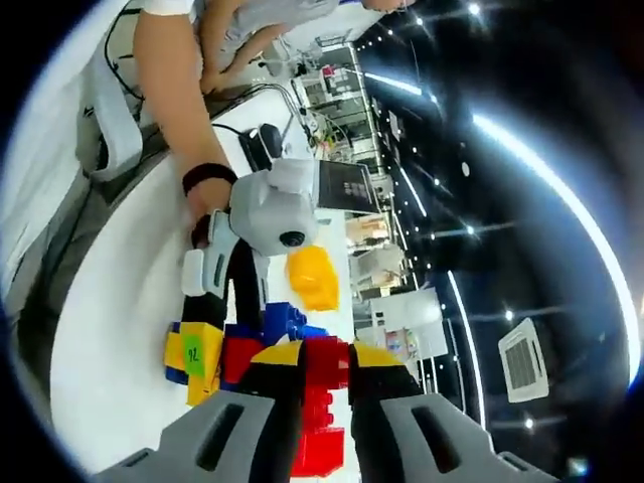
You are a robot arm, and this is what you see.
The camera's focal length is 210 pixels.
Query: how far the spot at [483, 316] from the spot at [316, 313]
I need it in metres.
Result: 3.537 metres
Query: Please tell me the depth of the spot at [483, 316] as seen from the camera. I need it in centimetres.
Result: 269.7 centimetres
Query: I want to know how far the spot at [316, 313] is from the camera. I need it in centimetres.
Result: 60.7 centimetres
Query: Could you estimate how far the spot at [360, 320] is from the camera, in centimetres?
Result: 432.2 centimetres
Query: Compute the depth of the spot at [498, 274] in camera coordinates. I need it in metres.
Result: 2.295 metres
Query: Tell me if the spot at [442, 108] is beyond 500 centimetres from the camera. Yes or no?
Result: No
